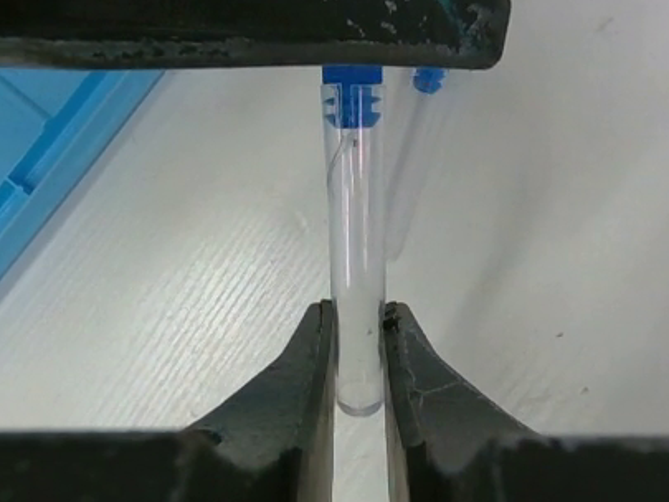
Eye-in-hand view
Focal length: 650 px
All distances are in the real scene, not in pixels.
Next, the distance between the spot at <20, 236> and the spot at <478, 288>.
6.9 inches

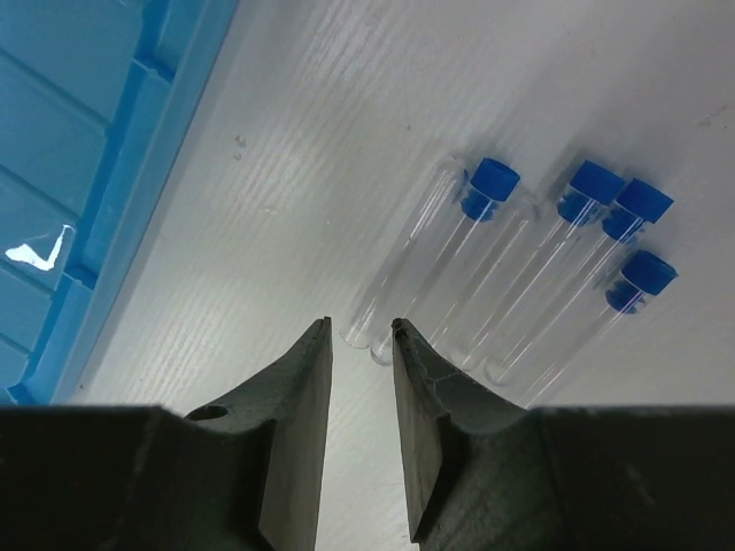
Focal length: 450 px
Next, the distance between the spot at <440, 362> and the spot at <260, 76>.
4.1 inches

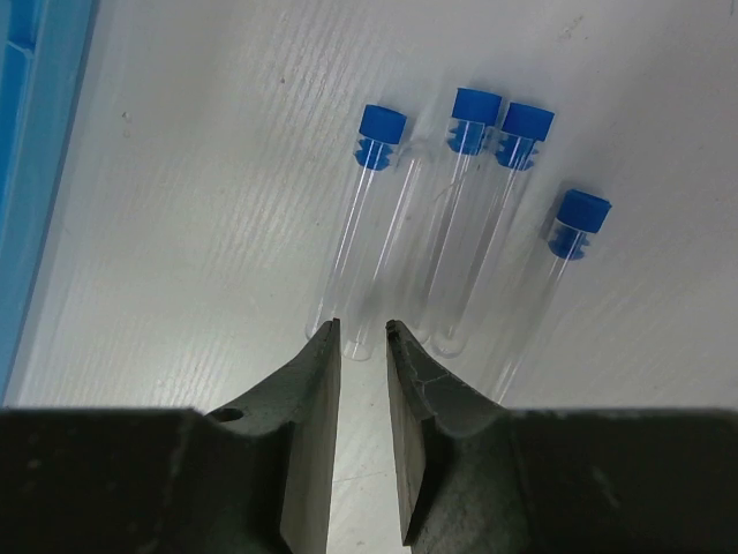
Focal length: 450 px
Next, the distance between the spot at <134, 275> and the spot at <594, 155>.
6.5 inches

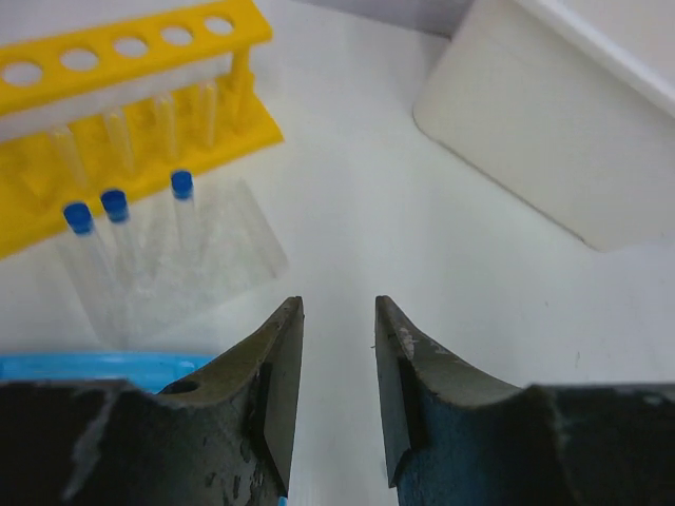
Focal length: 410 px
Next, the distance between the spot at <203, 456> and the spot at <581, 402>.
1.7 inches

